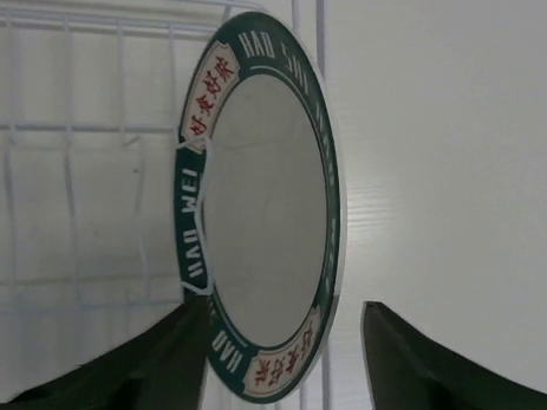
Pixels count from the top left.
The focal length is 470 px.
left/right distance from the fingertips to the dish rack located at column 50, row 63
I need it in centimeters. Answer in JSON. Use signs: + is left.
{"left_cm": 15}

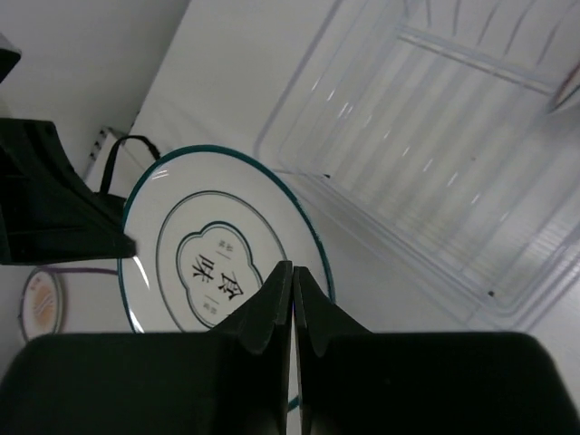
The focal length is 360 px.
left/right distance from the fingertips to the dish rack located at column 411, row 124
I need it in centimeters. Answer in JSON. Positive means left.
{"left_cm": -14}

